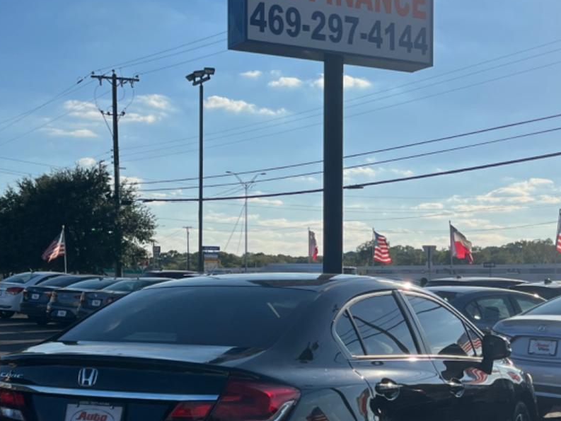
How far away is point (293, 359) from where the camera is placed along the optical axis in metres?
4.44

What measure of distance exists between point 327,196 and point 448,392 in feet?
39.7

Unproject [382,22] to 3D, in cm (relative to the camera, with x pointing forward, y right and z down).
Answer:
(1840, 195, -359)

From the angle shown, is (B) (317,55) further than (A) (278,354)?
Yes

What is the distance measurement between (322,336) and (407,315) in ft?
3.67

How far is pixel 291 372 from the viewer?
4312 millimetres

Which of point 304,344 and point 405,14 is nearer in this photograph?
point 304,344

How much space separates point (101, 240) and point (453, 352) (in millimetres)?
47439

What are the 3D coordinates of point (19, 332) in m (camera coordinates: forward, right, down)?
(23.78, -6.67, 3.12)

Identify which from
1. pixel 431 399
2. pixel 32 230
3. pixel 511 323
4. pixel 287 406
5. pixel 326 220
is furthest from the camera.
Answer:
pixel 32 230

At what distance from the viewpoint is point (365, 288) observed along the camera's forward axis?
544 cm

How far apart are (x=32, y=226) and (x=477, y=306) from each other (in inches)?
1741

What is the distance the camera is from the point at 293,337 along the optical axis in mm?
4572

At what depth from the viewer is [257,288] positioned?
17.4 feet

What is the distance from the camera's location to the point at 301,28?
689 inches

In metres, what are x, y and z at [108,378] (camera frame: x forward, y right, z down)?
(4.20, -0.77, 0.75)

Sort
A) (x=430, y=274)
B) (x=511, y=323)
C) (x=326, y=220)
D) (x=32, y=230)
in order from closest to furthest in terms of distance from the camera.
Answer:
(x=511, y=323) → (x=326, y=220) → (x=430, y=274) → (x=32, y=230)

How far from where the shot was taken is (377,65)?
1887cm

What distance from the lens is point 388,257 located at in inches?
1881

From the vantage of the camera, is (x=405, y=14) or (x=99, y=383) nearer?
(x=99, y=383)

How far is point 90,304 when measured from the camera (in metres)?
24.4

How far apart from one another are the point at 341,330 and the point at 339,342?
0.37 feet

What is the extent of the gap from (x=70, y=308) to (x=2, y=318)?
7766 millimetres
